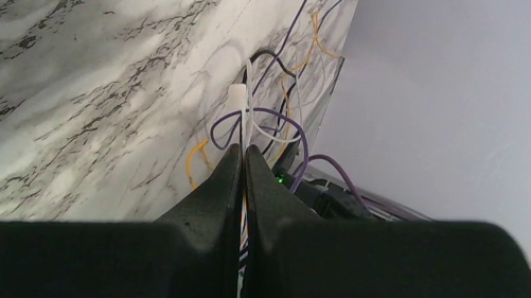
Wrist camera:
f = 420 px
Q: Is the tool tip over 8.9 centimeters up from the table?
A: no
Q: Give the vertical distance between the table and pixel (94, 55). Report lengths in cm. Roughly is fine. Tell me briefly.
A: Its height is 0 centimeters.
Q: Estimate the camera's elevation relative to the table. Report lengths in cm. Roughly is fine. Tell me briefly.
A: It's 9 centimeters up.
